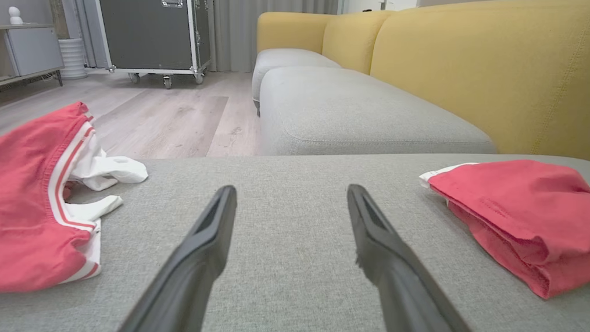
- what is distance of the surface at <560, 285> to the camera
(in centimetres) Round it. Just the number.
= 21
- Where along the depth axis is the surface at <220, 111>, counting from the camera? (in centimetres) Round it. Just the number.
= 195
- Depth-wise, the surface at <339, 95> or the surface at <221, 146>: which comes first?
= surface at <339, 95>
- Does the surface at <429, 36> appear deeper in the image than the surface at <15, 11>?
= no
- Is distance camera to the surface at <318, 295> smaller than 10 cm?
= no
